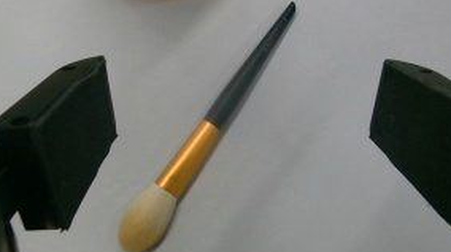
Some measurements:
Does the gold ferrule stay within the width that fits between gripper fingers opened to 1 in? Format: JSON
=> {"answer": true}
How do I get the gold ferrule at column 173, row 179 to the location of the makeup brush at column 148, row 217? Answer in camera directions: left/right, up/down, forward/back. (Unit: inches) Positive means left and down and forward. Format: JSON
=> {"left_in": 0.5, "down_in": 0.7, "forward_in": -0.3}
